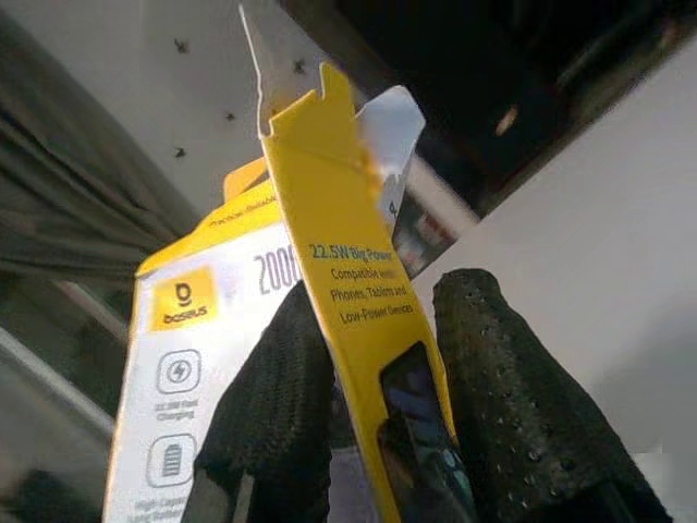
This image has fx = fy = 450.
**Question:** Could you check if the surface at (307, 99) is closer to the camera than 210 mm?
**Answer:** yes

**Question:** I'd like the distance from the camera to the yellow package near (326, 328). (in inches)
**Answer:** 3.0 in

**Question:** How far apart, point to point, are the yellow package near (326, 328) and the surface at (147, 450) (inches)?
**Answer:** 3.1 in

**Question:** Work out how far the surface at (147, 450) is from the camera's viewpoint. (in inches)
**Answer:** 4.7 in

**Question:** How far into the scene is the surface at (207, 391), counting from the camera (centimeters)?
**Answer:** 12.5 cm

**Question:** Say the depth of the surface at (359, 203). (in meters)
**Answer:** 0.111 m

